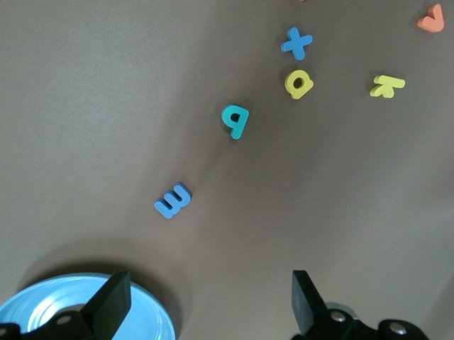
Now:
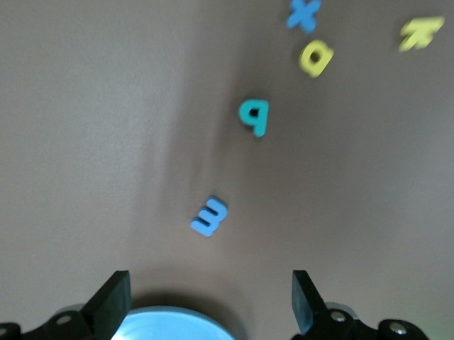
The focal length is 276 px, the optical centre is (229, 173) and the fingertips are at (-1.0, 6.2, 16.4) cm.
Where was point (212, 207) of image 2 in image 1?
[177, 193]
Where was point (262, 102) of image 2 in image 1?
[244, 110]
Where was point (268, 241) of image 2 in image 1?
[222, 233]
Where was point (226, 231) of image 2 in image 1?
[185, 217]
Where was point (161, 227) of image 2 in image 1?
[125, 200]
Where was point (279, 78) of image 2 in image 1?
[264, 93]
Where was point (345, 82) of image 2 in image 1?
[320, 110]
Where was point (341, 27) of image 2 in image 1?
[325, 64]
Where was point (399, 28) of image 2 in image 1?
[371, 79]
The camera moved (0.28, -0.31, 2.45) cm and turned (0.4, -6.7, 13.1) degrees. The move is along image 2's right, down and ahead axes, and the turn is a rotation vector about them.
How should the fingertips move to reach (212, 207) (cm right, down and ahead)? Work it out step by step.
In image 1: (177, 193)
Lens distortion: small
With the camera's turn undone = (177, 193) rotated by (-0.4, 6.7, -13.1) degrees = (216, 202)
Shift in y = 202 - 207 = -5 px, too small to triangulate
Estimated depth ≈ 26.7 cm
Right of the camera = (x - centre x) · depth / focal length = (212 - 229) · 26.7 / 276 = -1.6 cm
Down from the camera = (y - centre y) · depth / focal length = (207 - 173) · 26.7 / 276 = 3.3 cm
From the fingertips = (right, down, depth) - fingertips = (-1.6, 3.3, 26.7) - (-1.0, 6.2, 16.4) = (-0.6, -2.9, 10.3) cm
Between the fingers? no
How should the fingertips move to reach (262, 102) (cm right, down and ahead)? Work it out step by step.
In image 1: (244, 110)
Lens distortion: small
With the camera's turn undone = (244, 110) rotated by (-0.4, 6.7, -13.1) degrees = (262, 106)
Shift in y = 106 - 102 = 4 px, too small to triangulate
Estimated depth ≈ 24.3 cm
Right of the camera = (x - centre x) · depth / focal length = (262 - 229) · 24.3 / 276 = 2.9 cm
Down from the camera = (y - centre y) · depth / focal length = (102 - 173) · 24.3 / 276 = -6.3 cm
From the fingertips = (right, down, depth) - fingertips = (2.9, -6.3, 24.3) - (-1.0, 6.2, 16.4) = (3.9, -12.5, 7.9) cm
Between the fingers? no
